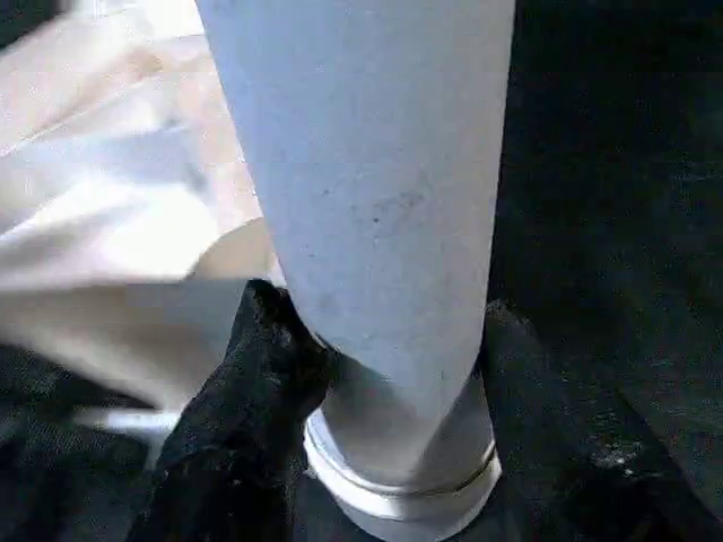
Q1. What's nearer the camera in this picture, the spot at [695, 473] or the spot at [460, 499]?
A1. The spot at [460, 499]

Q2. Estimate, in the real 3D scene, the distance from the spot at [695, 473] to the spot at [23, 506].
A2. 22.2 cm

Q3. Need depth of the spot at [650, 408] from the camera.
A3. 15.0 cm

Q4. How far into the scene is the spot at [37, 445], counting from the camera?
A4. 16.8 cm

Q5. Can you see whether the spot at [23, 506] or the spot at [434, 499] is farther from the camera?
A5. The spot at [23, 506]

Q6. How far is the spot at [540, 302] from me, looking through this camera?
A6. 18.6 cm

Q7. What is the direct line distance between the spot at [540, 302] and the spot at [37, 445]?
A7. 20.6 cm

